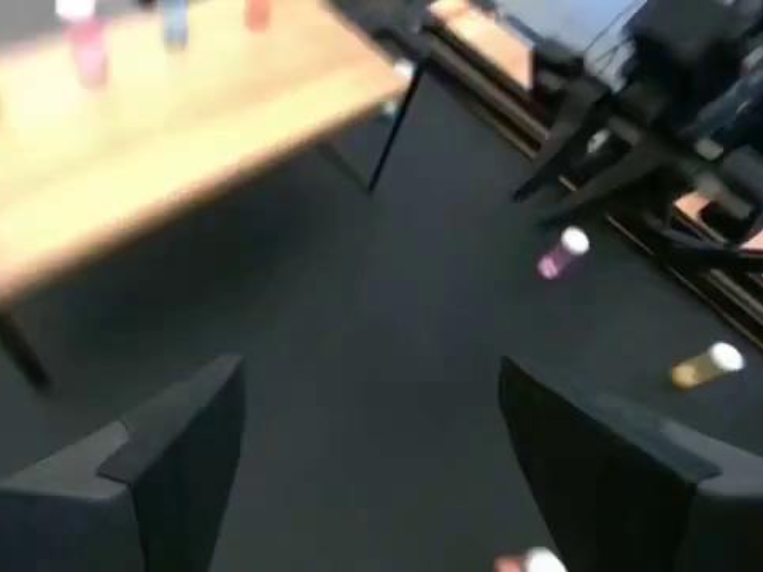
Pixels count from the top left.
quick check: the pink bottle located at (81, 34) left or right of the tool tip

Easy: left.

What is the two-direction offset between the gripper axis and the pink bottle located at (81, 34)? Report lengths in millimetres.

It's 190 millimetres to the left and 106 millimetres up in the gripper's frame.

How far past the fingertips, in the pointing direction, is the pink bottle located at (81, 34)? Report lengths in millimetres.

328 millimetres or so.

